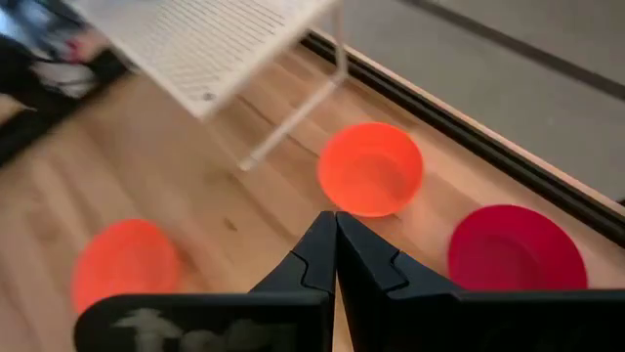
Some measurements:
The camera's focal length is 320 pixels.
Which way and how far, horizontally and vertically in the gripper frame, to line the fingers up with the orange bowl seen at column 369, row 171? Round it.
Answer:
right by 6 centimeters and down by 9 centimeters
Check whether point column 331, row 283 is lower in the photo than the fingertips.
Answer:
yes
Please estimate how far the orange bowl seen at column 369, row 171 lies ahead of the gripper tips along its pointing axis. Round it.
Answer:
29 centimeters
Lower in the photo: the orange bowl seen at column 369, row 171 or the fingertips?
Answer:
the fingertips
